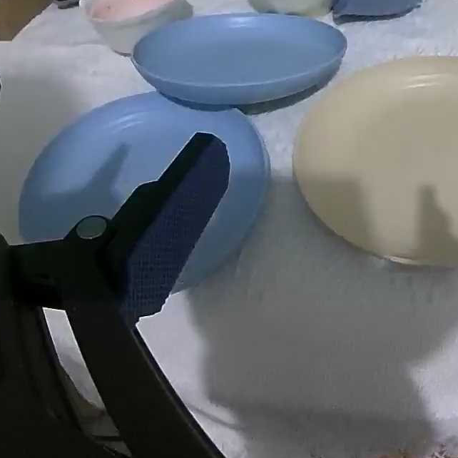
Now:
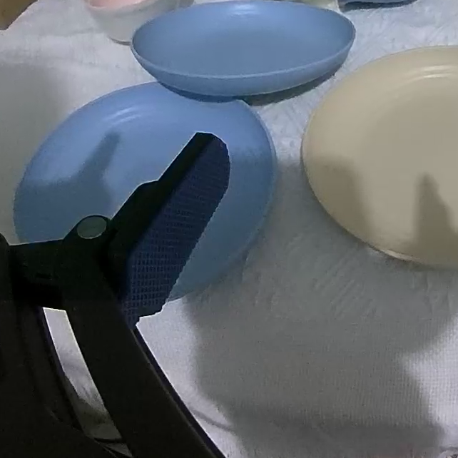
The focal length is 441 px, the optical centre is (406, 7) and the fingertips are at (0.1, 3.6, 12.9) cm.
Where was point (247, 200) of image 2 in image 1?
[240, 202]
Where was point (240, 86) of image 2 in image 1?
[236, 95]
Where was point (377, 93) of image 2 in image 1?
[368, 100]
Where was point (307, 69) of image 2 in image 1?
[300, 78]
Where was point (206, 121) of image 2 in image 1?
[204, 127]
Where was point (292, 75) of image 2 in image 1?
[286, 84]
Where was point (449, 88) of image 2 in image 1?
[438, 95]
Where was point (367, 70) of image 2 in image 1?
[358, 79]
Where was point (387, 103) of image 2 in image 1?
[377, 110]
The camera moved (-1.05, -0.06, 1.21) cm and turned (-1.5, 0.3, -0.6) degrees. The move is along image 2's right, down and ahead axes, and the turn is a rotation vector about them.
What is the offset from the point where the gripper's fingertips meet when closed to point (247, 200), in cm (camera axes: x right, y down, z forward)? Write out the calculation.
Same point in image 1: (240, 202)
Lens distortion: too large to triangulate
Estimated depth ≈ 23.1 cm
Right of the camera ≈ -9.4 cm
Down from the camera ≈ 11.4 cm
From the fingertips = (right, down, depth) - fingertips = (-9.4, 11.4, 23.1) - (0.1, 3.6, 12.9) = (-9.5, 7.8, 10.2) cm
Would the fingertips close on that exact spot? no
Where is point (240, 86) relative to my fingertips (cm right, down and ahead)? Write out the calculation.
Same point in image 1: (236, 95)
Lens distortion: too large to triangulate
Estimated depth ≈ 28.9 cm
Right of the camera ≈ -11.6 cm
Down from the camera ≈ 5.6 cm
From the fingertips = (right, down, depth) - fingertips = (-11.6, 5.6, 28.9) - (0.1, 3.6, 12.9) = (-11.7, 2.0, 16.0) cm
Would the fingertips close on that exact spot? no
